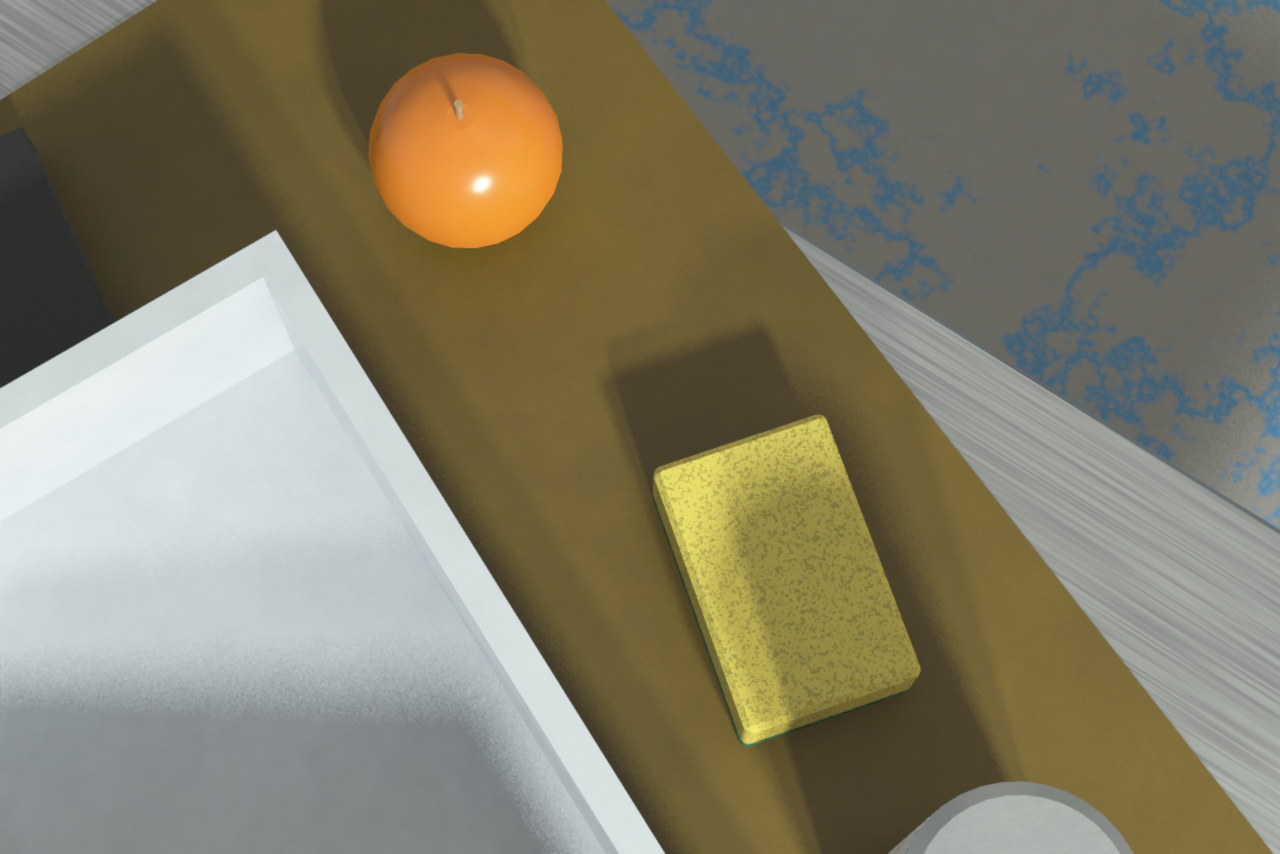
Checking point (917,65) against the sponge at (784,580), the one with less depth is the sponge at (784,580).
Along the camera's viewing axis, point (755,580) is 73.0 centimetres out.
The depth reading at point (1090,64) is 153.2 centimetres.
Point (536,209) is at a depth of 76.3 centimetres.
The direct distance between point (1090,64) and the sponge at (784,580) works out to 88.4 centimetres.
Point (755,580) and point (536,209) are 13.9 centimetres apart.
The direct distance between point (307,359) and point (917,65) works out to 86.9 centimetres.
